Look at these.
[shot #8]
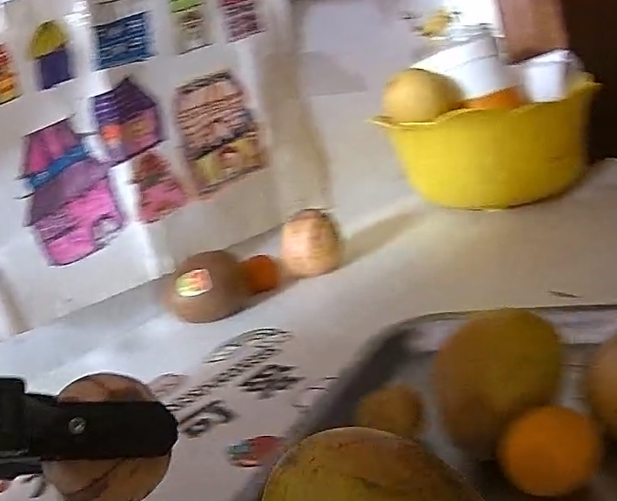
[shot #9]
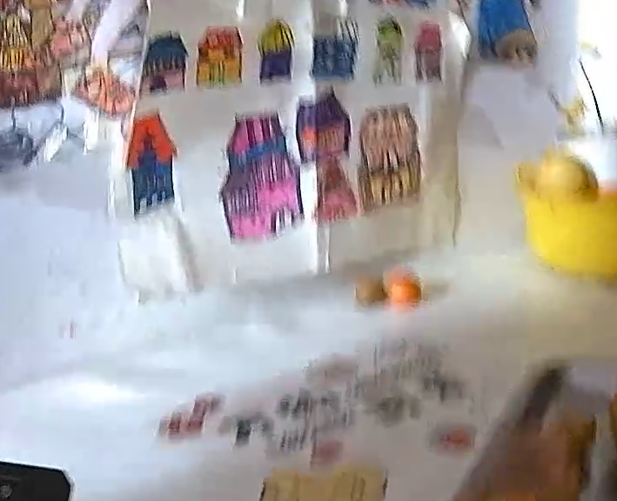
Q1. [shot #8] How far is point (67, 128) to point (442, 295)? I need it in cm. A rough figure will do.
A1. Estimated: 32cm.

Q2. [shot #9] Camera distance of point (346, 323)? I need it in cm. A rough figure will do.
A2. 58cm.

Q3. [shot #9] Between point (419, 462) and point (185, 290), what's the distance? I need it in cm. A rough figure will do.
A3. ~26cm

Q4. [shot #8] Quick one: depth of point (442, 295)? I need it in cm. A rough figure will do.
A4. The camera is 42cm from point (442, 295).

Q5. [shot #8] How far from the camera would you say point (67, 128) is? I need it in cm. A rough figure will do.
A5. About 49cm.

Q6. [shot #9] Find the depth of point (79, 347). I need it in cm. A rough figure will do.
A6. It's about 52cm away.

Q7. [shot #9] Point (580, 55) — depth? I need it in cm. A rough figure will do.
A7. Around 74cm.

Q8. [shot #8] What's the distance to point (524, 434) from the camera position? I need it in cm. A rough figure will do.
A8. Maybe 21cm.

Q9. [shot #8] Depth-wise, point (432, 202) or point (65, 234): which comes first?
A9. Point (65, 234).

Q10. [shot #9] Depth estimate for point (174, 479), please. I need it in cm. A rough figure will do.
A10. Point (174, 479) sits about 36cm away.

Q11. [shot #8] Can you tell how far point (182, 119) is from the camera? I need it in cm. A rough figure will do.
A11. 54cm or so.

